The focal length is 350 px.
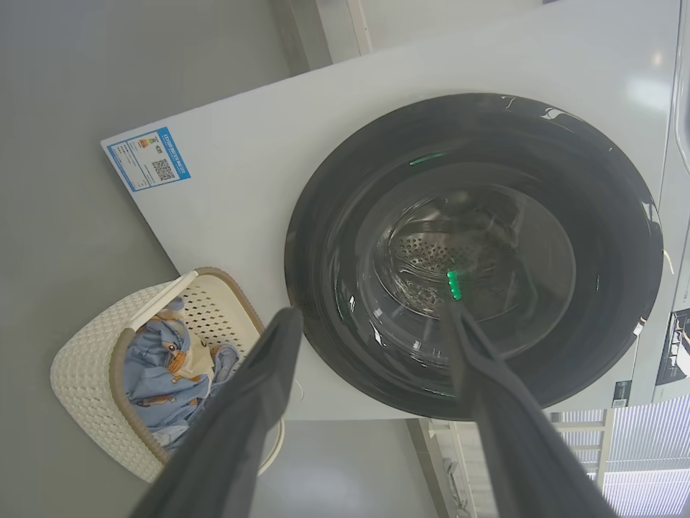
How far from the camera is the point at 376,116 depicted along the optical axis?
380 mm

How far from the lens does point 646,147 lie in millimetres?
330

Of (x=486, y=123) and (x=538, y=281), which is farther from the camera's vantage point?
(x=538, y=281)

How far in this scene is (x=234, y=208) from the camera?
19.32 inches

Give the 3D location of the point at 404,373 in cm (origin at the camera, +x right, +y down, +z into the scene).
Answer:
(9.0, 17.5, 54.1)

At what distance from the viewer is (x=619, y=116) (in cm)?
32.2

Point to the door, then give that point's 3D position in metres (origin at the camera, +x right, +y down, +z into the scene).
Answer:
(325, 237), at (-0.024, -0.027, 0.449)

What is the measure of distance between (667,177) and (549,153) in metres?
0.14

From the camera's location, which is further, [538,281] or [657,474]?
[657,474]

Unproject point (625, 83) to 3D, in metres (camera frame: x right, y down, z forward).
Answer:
(0.268, -0.169, 0.305)

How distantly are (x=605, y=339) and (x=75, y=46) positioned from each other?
0.81 meters

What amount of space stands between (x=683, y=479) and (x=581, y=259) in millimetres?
2254

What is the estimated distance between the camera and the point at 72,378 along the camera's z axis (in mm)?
394

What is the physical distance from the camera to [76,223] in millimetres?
474

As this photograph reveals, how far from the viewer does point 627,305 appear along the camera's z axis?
39.4cm

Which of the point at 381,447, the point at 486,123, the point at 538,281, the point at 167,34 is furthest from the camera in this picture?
the point at 381,447

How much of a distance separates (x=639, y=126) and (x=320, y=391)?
612 mm

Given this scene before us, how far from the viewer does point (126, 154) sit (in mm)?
490
